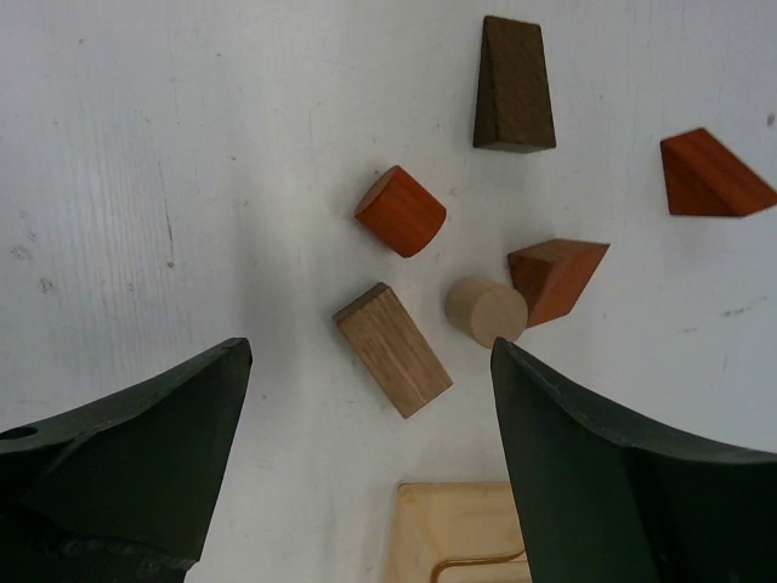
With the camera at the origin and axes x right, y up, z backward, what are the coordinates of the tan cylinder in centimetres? (4.2, -0.5, -21.2)
